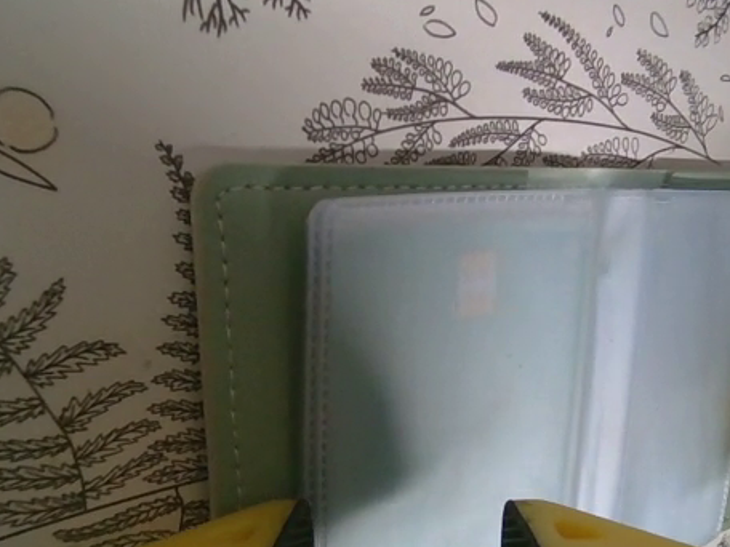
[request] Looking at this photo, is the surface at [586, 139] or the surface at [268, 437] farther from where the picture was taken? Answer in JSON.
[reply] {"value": "surface at [586, 139]"}
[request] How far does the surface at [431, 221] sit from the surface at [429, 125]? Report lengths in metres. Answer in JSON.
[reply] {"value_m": 0.017}
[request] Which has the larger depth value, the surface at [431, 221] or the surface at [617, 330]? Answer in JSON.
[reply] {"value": "surface at [617, 330]"}
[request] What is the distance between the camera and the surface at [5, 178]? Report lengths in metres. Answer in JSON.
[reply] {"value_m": 0.074}
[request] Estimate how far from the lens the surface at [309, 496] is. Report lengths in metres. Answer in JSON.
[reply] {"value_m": 0.095}
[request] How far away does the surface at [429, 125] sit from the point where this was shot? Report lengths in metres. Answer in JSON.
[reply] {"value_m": 0.103}
